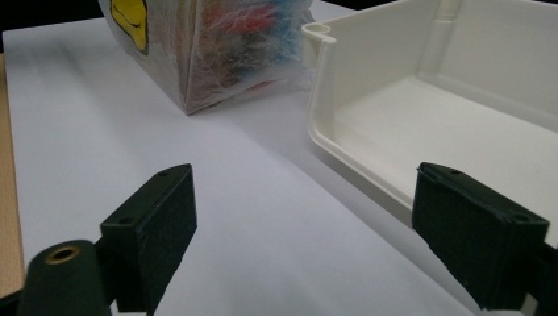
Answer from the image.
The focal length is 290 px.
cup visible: No
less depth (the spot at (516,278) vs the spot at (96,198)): The spot at (516,278)
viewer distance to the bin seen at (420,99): 27.8 centimetres
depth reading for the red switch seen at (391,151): Red switch not found
